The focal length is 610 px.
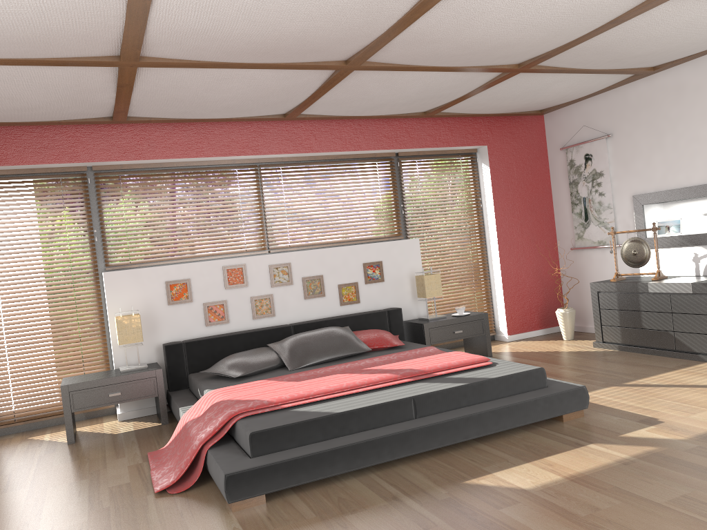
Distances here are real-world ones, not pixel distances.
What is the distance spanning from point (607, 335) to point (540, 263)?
1357mm

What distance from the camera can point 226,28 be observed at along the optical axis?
309cm

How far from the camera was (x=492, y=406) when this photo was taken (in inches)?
136

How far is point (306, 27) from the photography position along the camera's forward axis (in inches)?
125

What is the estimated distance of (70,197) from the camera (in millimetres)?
5059

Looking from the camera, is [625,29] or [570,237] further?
[570,237]

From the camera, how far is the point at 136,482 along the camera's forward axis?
341 cm

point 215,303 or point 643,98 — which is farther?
point 643,98

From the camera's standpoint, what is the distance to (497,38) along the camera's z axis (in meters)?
3.69

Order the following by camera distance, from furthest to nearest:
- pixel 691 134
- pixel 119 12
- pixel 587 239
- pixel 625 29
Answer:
1. pixel 587 239
2. pixel 691 134
3. pixel 625 29
4. pixel 119 12

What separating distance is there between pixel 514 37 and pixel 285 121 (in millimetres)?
2499

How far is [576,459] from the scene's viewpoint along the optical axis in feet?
9.86

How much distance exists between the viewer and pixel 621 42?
13.5 ft

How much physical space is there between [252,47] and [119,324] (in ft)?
7.90

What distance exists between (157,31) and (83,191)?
7.97ft

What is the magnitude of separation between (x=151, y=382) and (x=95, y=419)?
87 centimetres

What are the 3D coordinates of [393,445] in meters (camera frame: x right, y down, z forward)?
(0.21, 0.93, 3.14)

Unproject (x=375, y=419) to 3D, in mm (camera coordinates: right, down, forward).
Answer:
(120, 826, 3276)

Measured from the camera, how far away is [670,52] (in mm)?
4480

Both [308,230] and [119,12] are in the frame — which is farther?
[308,230]

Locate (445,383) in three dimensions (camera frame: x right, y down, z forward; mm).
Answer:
(542, 696, 3599)

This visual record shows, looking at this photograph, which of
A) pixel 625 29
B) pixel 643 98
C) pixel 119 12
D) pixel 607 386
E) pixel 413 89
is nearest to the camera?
pixel 119 12

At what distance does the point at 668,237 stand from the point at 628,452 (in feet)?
10.2
